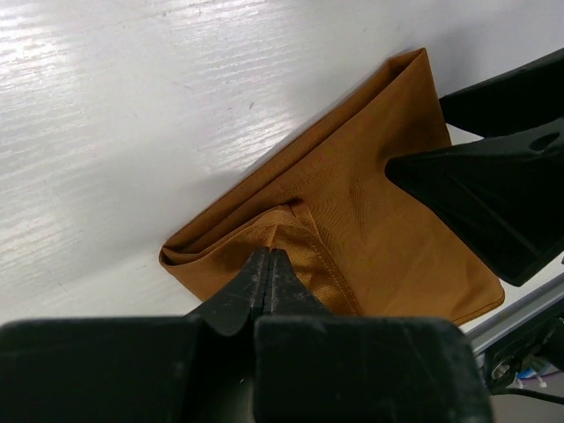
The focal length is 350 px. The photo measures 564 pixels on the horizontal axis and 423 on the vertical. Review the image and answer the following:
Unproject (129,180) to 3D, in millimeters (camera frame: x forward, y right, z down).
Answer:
(150, -68, -16)

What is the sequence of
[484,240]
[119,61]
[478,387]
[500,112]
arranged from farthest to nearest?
[500,112] → [484,240] → [119,61] → [478,387]

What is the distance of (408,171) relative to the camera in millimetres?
167

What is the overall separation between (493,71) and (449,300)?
172 mm

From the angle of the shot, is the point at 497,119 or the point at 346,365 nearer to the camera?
the point at 346,365

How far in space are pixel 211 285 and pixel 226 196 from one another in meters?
0.045

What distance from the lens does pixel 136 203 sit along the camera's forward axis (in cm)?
15.5

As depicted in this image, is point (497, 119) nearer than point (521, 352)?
Yes

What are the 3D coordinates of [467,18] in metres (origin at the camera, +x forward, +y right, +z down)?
(0.188, 0.101, -0.109)

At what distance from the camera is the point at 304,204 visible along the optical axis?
0.185m

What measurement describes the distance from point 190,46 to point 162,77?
0.056 feet

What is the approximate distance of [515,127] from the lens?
0.593 ft

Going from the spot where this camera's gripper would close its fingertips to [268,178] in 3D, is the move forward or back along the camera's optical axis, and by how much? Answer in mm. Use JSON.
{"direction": "forward", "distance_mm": 26}

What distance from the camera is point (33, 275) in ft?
0.491

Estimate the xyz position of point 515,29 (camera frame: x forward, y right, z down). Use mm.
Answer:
(205, 139, -112)

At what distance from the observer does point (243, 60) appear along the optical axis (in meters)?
0.149

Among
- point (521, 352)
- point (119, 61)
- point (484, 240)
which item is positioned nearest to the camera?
point (119, 61)

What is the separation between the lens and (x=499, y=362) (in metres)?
0.390

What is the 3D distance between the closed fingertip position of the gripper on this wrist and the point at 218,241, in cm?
3.5

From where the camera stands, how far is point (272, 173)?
0.175m

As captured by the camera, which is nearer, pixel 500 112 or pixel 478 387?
pixel 478 387

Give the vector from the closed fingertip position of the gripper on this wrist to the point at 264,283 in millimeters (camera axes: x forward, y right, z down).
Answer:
(-48, 0, 3)

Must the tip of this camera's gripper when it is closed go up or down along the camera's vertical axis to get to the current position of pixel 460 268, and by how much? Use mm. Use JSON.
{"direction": "down", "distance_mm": 24}

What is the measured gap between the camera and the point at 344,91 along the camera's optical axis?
17.5cm

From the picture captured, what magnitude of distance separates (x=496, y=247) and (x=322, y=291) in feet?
0.313

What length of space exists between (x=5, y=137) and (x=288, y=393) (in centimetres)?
14.8

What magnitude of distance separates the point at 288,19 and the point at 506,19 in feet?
0.459
